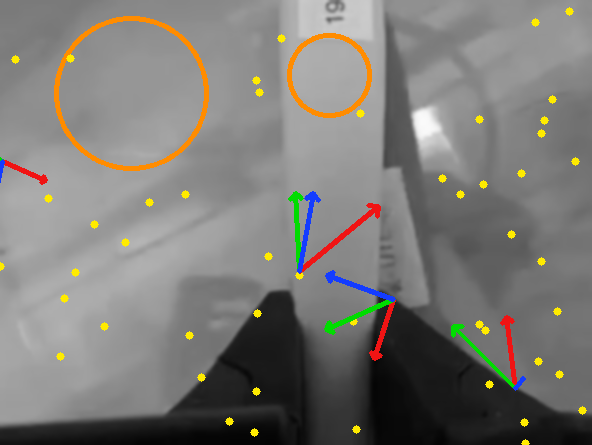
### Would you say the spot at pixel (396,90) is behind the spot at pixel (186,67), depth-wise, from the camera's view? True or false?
false

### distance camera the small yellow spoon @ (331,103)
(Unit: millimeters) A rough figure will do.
~81 mm

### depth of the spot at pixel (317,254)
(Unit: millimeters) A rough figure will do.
~84 mm

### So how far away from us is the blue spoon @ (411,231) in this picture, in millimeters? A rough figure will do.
~100 mm

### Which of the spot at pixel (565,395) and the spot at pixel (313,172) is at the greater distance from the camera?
the spot at pixel (565,395)

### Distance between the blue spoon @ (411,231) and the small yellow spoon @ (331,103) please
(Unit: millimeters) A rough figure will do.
~30 mm

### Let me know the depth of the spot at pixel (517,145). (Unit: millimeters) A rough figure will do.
~121 mm

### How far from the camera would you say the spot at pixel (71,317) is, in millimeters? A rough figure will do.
~135 mm

